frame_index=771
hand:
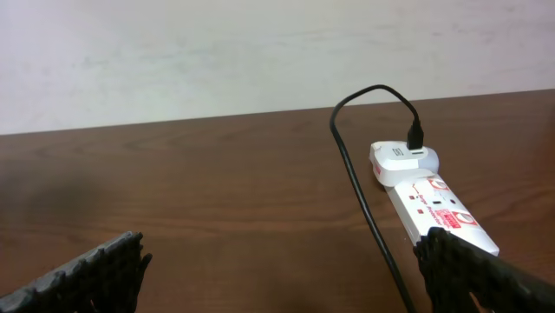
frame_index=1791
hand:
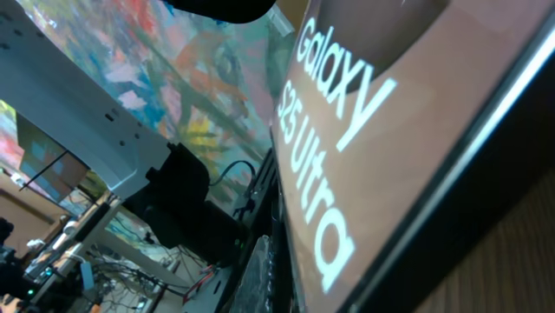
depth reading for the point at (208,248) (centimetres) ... 33.3
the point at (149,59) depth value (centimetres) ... 102.7
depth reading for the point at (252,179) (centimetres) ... 47.3
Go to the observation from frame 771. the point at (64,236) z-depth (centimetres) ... 35.9
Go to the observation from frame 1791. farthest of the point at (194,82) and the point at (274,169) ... point at (194,82)
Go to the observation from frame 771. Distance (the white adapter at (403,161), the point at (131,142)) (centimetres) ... 50.9
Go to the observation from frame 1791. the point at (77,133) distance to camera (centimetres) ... 24.4
